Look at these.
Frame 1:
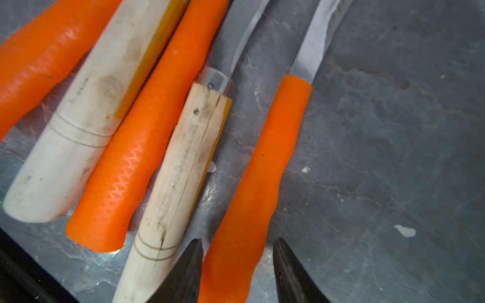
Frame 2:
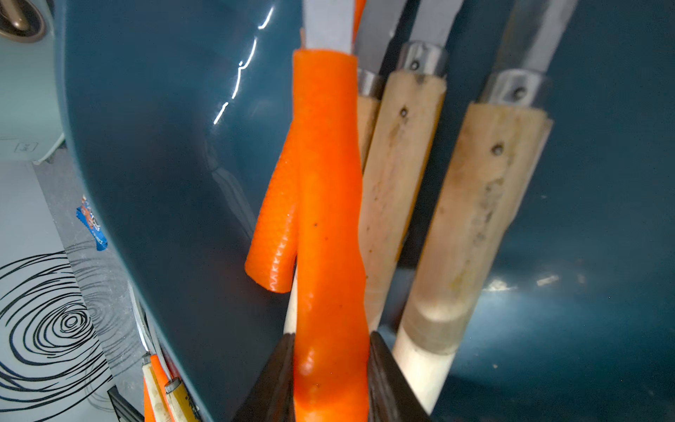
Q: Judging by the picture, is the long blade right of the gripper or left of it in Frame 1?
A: Right.
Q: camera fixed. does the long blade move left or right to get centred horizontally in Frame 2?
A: Left.
